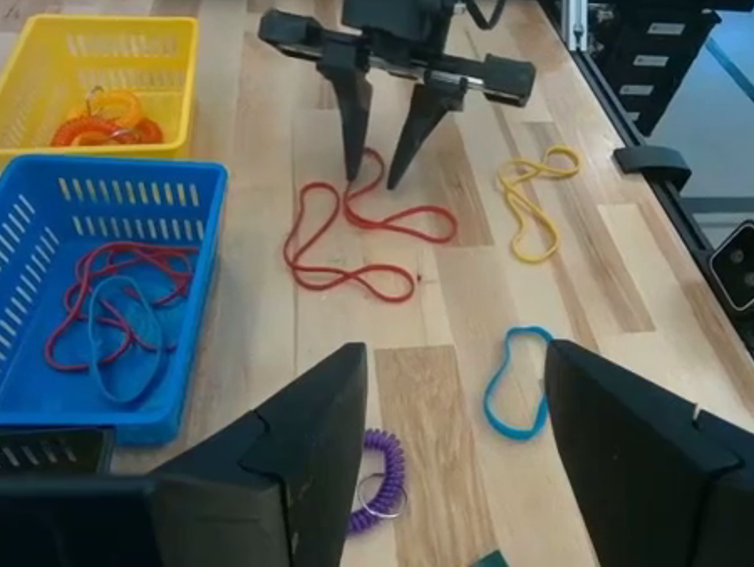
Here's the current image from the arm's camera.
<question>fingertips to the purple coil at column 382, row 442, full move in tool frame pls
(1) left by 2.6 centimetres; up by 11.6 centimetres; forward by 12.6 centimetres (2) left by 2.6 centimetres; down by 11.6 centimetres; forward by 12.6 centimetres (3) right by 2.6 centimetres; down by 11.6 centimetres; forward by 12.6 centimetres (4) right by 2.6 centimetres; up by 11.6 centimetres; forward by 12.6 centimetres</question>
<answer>(2)</answer>
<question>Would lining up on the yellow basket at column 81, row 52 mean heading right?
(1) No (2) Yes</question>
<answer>(1)</answer>
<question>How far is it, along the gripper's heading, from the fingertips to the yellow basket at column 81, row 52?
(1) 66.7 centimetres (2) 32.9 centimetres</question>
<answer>(2)</answer>
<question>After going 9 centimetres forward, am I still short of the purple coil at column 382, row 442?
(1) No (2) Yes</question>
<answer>(2)</answer>
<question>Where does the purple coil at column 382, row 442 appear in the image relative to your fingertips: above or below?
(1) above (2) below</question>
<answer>(2)</answer>
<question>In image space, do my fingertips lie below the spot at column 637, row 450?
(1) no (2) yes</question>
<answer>(1)</answer>
